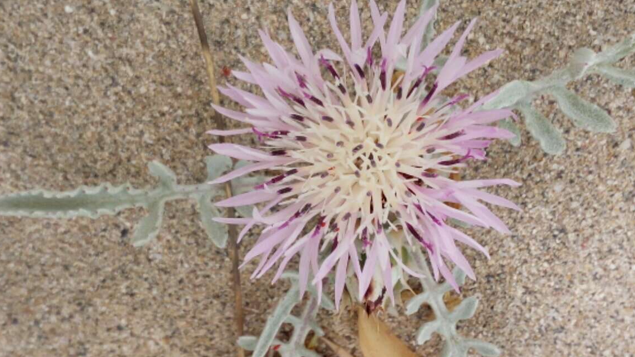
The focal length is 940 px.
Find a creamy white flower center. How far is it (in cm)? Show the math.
Position in the image: (363, 156)
Endpoints: (297, 195), (438, 123)
Size in pixels = √((438 - 297)² + (195 - 123)²) = 158 px
Actual size ≈ 2.4 cm
Depth = focal length × actual size / size in pixels = 940 × 2.4 / 158 = 14.3 cm
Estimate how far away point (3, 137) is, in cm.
16.6
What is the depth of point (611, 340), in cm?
18.4
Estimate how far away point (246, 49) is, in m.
0.170
